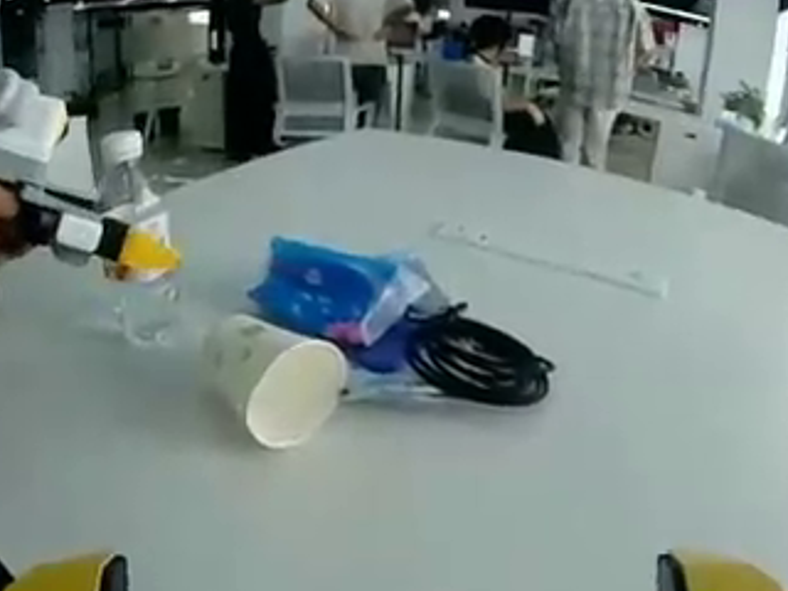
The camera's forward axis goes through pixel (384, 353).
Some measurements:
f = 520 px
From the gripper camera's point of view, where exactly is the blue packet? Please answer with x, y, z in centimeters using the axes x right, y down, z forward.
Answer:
(-4.7, -4.2, 43.5)
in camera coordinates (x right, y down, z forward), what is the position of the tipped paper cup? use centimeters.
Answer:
(-6.9, 2.3, 30.3)
